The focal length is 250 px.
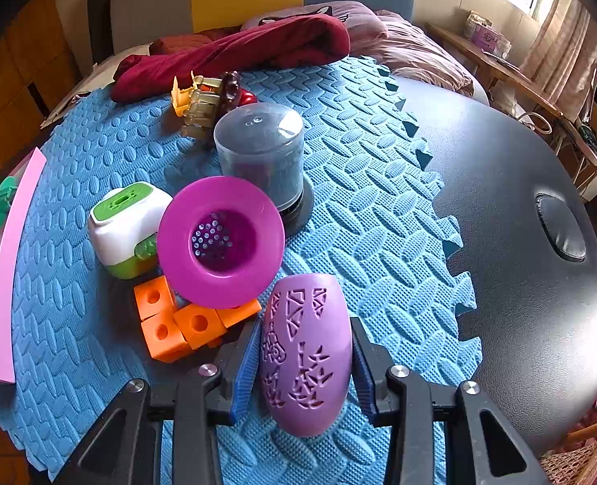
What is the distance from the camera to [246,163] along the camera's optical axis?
0.330 feet

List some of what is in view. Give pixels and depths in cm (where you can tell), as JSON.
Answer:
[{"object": "dark red blanket", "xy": [236, 52], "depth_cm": 22.1}, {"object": "clear lidded cylinder", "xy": [260, 149]}, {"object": "blue foam mat", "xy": [369, 218], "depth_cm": 15.8}, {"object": "magenta strainer funnel", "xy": [222, 242], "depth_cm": 10.4}, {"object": "white-and-green box", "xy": [126, 226], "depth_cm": 9.5}]

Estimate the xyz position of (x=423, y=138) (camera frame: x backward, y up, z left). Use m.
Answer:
(-0.207, 0.104, -0.122)

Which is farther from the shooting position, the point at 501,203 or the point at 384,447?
the point at 501,203

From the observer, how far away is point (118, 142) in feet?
0.648

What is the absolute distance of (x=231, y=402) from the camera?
2.46 inches

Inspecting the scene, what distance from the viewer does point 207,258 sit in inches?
4.01

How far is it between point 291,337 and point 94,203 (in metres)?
0.202

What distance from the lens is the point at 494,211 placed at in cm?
17.4

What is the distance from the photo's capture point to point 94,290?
128 millimetres

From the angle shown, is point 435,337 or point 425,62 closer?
point 435,337

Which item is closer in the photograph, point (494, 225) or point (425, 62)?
point (494, 225)

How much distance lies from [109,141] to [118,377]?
0.786 feet

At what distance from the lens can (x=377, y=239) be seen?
0.150m

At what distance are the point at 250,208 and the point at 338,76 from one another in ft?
0.824

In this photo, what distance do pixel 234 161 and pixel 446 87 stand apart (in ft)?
1.537

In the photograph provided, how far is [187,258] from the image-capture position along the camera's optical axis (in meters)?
0.096

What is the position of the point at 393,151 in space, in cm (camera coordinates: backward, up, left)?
(-19.1, 7.8, -8.0)
